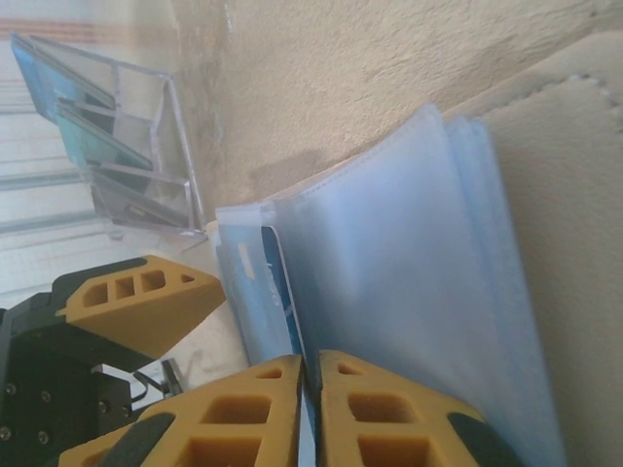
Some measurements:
[request] distance from camera to the surface at <418, 105>, in centimeters? Round it. Spell it out.
[reply] seven centimetres
[request] How far back is the surface at <170, 377> relative to the surface at <108, 163>, as seen by the camera, in centimeters? Round it. Spell it out.
[reply] thirty-three centimetres
[request] Measure how far the surface at <355, 237> and the surface at <517, 259> are from each other. In centimeters, please. Round it. Spell it out.
[reply] three centimetres
[request] Range to the surface at <355, 237>, in centimeters? Round it. Spell it out.
[reply] eight centimetres
[request] What distance separates the surface at <238, 145> from the camera, in centimeters? Round it. Spell it out.
[reply] fifteen centimetres
[request] i need the depth for the surface at <517, 259>
In centimeters, please. Round it. Spell it out.
[reply] six centimetres
[request] Range to the surface at <549, 197>, in centimeters? Round it. Spell it out.
[reply] five centimetres
[request] What's the straight distance from the surface at <108, 163> over to the surface at <170, 377>, in centimeters? Round it. Spell it out.
[reply] forty-one centimetres
